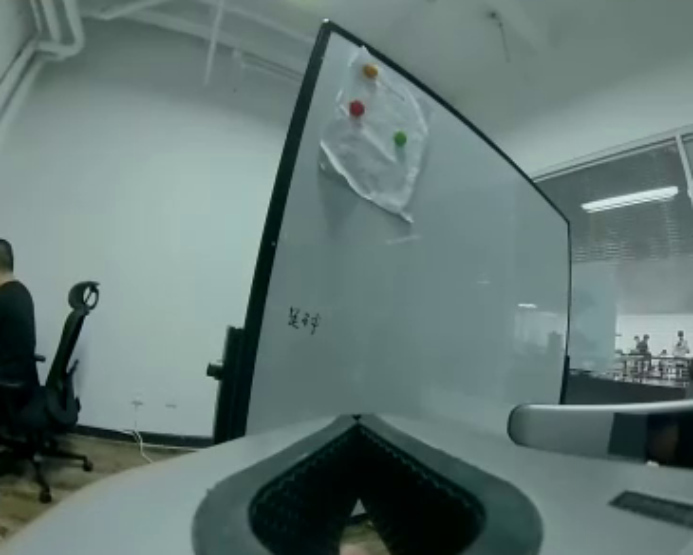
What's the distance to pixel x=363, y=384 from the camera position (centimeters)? 43.9 cm
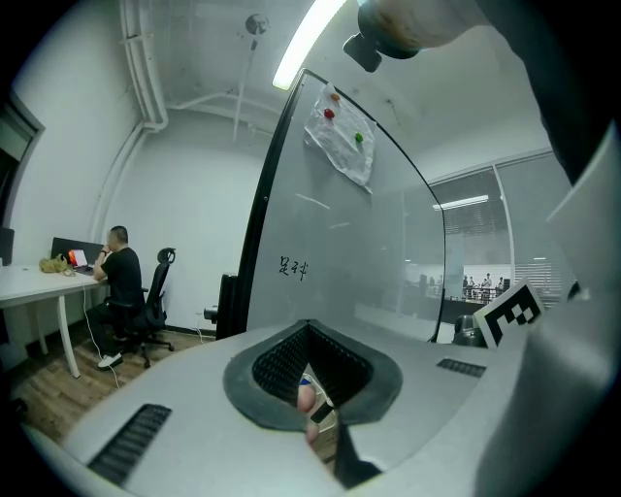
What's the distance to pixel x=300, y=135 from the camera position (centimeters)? 23.6 cm
